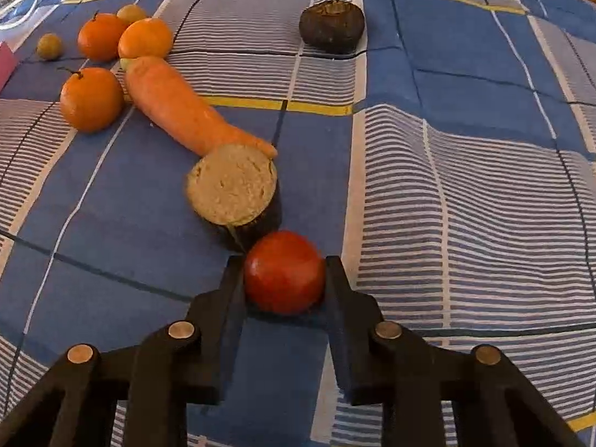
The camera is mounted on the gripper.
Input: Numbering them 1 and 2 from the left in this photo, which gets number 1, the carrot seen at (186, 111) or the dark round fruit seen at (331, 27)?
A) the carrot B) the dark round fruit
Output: A)
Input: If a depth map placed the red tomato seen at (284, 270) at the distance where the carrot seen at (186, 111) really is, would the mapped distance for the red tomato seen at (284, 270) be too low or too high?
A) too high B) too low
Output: A)
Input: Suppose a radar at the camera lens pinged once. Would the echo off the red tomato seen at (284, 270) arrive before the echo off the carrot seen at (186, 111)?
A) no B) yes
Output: B)
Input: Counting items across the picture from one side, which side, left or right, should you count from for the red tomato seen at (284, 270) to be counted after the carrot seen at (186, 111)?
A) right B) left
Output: B)
